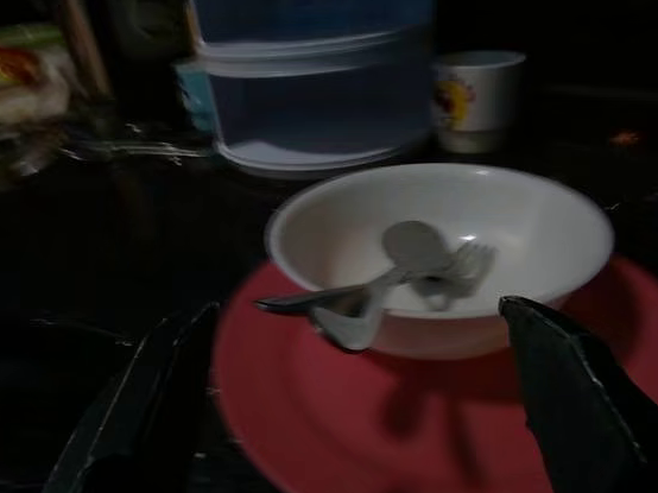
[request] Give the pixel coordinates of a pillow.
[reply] can't see any pillow
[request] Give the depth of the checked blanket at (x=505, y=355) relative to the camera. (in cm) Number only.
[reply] not found
[request] Find the distance between the surface at (x=138, y=405) and the camera. (in cm) Number only.
[reply] 6.9
[request] How far does the white ceramic bowl at (x=520, y=234) lie from the point of view of this shot, in cm? Number only.
[reply] 25.6
